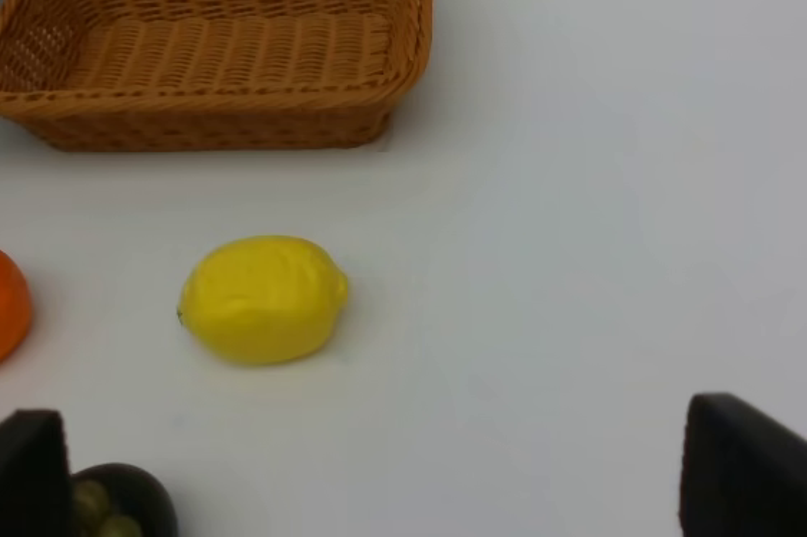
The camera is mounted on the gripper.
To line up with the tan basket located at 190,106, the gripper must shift left.
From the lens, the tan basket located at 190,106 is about 499mm away.
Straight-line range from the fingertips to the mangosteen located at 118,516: 266mm.
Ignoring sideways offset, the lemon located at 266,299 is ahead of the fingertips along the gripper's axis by 277mm.
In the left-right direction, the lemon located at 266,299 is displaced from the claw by 42mm to the left.
